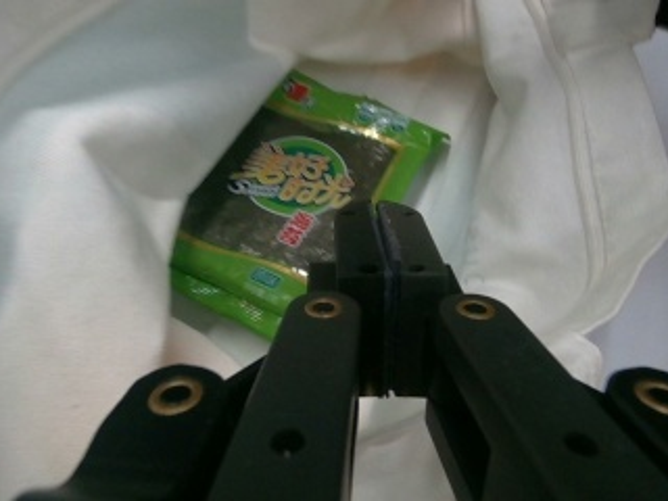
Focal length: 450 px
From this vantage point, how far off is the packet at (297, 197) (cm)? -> Looks like 21.8cm.
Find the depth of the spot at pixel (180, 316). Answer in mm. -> 203mm.
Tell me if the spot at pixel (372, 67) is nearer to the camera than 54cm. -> Yes.
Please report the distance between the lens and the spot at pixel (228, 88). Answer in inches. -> About 8.4in from the camera.
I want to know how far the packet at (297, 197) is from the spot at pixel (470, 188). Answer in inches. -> They're about 3.8in apart.
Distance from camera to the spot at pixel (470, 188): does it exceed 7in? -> Yes.
